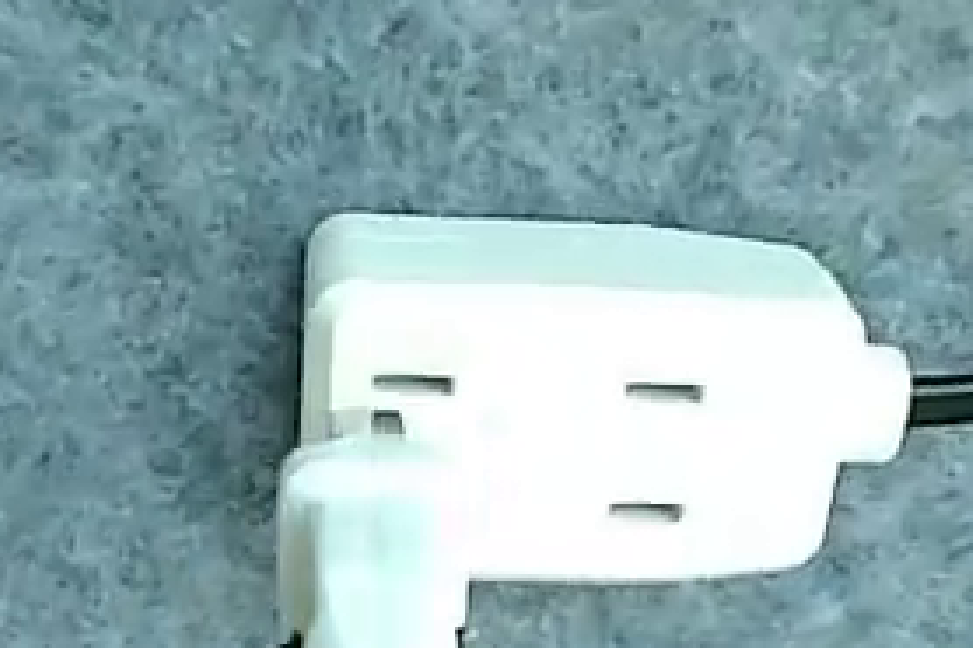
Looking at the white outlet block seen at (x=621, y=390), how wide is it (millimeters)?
33 millimeters
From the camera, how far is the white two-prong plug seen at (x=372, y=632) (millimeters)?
Somewhere near 120 millimeters.
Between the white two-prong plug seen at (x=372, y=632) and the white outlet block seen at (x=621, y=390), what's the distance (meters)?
The distance is about 0.033 meters.
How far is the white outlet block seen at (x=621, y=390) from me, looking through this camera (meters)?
Roughly 0.137 meters from the viewpoint.
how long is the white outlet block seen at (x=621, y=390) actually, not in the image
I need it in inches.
I'd guess 2.2 inches.
